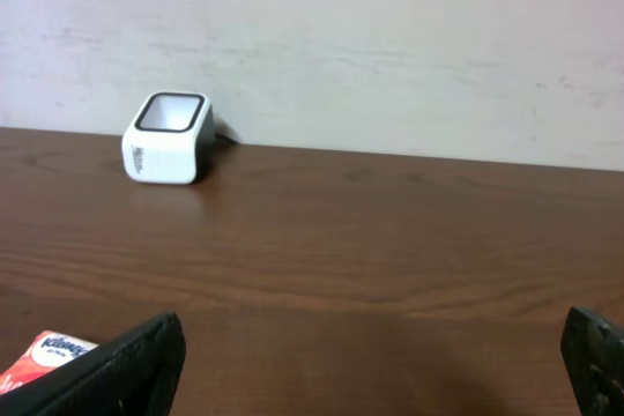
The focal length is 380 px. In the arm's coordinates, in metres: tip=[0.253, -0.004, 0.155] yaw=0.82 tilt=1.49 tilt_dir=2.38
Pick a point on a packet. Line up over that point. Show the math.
Packet: at (54, 348)
Spot straight below the gripper: below the picture
Error right in the picture ≈ -0.190 m
Error up in the picture ≈ 0.094 m
Picture right, in the arm's axes = (cos(yaw), sin(yaw)) = (cos(0.82), sin(0.82)) = (0.682, 0.731)
Picture up, in the arm's axes = (-sin(yaw), cos(yaw)) = (-0.731, 0.682)
Move = error right × picture right + error up × picture up = -0.190 × (0.682, 0.731) + 0.094 × (-0.731, 0.682) = (-0.198, -0.075) m
Goal = tip + move = (0.253, -0.004) + (-0.198, -0.075) = (0.055, -0.079) m
Length of the move = √((-0.198)² + (-0.075)²) = 0.212 m
Lined up before moving (within 0.02 m)? 0.212 ≥ 0.02, so no
